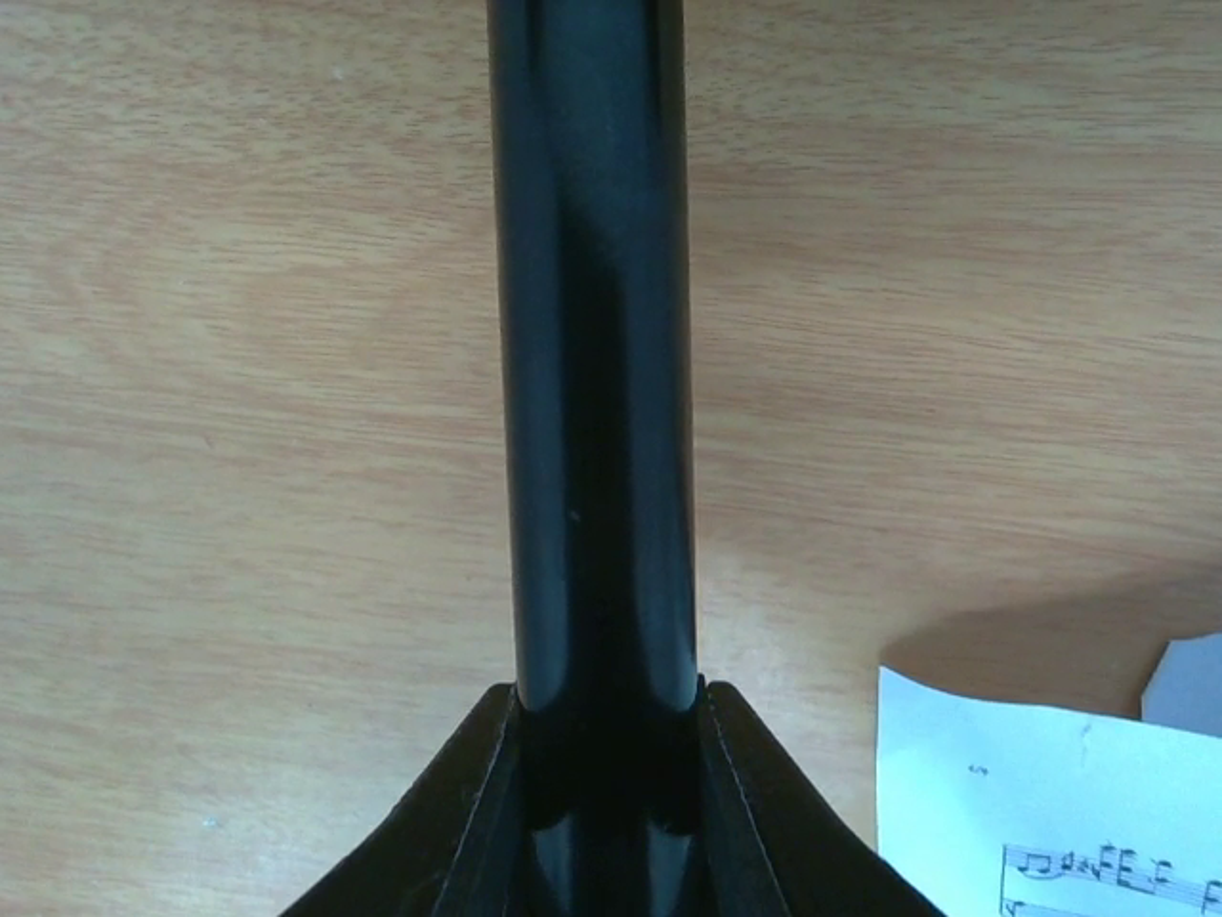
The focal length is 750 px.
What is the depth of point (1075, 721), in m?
0.145
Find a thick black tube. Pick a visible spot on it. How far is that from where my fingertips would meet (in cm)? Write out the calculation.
Where the fingertips would meet: at (610, 719), depth ≈ 9.5 cm
Thick black tube: at (587, 71), depth ≈ 6.9 cm
Forward = object depth - fingertip depth = 6.9 - 9.5 = -2.6 cm
Right of the fingertips ≈ -0.2 cm
Down from the fingertips ≈ -6.9 cm
Distance = √(forward² + right² + down²) = √((-2.6)² + (-0.2)² + (-6.9)²) = 7.4 cm
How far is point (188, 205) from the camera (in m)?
0.154
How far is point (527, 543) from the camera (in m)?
0.077
